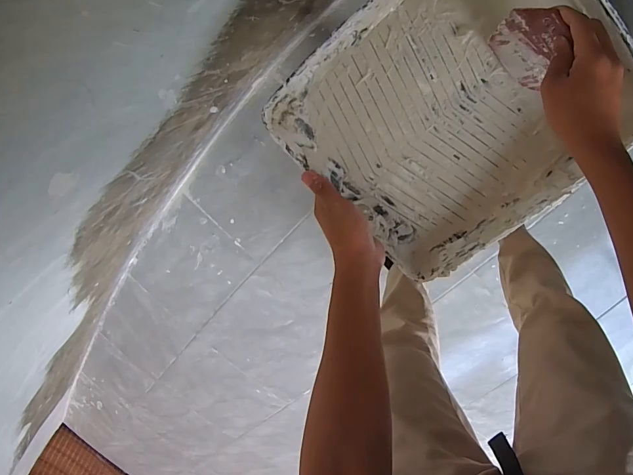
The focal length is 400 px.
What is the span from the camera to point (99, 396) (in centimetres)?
168.0

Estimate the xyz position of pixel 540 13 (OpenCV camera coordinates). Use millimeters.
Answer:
(185, -201, 273)

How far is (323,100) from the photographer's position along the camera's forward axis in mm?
424

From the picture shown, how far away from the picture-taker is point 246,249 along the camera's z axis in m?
1.099

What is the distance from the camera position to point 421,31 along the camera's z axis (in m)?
0.372

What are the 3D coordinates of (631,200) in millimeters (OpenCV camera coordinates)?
(237, -30, 237)

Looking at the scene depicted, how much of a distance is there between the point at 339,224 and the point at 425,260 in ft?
0.414

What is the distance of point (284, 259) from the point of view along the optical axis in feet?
3.540

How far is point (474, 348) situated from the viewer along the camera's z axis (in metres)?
1.091

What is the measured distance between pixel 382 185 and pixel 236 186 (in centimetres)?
64.5

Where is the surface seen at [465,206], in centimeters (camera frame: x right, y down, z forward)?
(16.9, -3.6, 43.7)

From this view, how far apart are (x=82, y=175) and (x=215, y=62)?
260 mm

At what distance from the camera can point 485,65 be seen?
0.372 m

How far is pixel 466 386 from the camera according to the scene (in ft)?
3.857

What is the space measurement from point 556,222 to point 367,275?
0.698 m

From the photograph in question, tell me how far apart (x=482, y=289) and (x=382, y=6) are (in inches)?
32.55

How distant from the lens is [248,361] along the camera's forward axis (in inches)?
51.14
